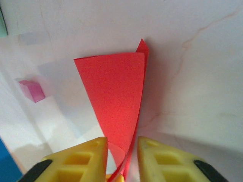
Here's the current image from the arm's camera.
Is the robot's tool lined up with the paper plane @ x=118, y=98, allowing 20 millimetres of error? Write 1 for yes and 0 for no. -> 1
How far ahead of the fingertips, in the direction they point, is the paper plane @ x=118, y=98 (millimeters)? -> approx. 42 millimetres
